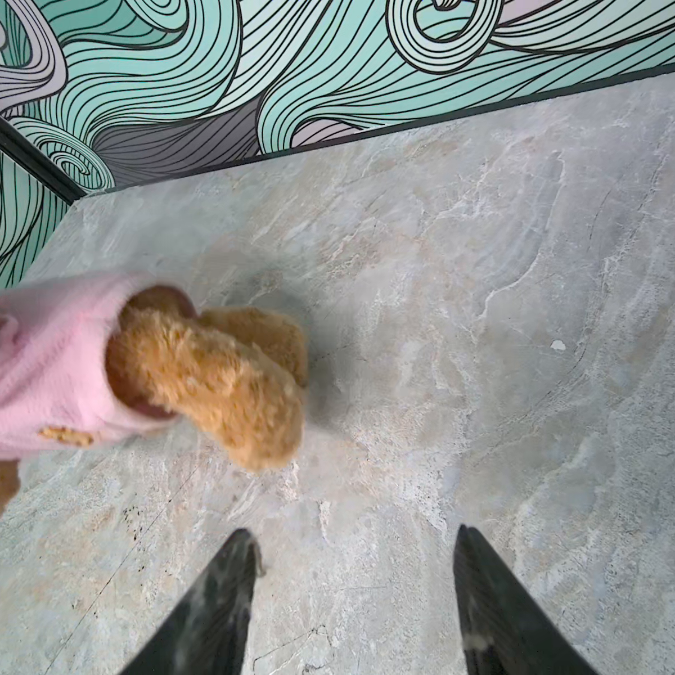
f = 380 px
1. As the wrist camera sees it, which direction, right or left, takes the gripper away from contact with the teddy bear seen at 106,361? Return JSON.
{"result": "right"}
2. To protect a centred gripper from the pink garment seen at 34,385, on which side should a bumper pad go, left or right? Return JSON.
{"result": "left"}
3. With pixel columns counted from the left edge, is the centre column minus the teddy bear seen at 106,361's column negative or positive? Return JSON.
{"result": "positive"}
